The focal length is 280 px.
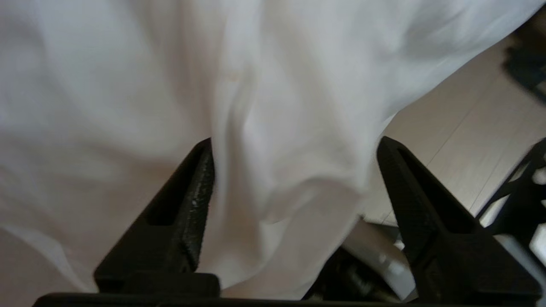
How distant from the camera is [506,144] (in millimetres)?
1147

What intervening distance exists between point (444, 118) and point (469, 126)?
0.462 ft

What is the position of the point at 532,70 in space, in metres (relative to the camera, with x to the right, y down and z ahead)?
(1.271, -0.429, 1.356)

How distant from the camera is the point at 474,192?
3.302ft

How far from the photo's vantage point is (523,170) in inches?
14.82

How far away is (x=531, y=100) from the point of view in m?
1.294

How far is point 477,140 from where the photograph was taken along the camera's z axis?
109.1 centimetres

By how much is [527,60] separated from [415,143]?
957 millimetres

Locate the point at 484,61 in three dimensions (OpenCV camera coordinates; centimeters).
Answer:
(95.4, -43.7, 124.5)

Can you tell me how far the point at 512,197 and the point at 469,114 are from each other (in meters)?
0.941

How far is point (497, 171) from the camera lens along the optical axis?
1.079 metres

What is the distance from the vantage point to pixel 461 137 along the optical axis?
41.77 inches

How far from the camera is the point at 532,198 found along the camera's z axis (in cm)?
35.1

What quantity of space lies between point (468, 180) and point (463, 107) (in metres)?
0.307
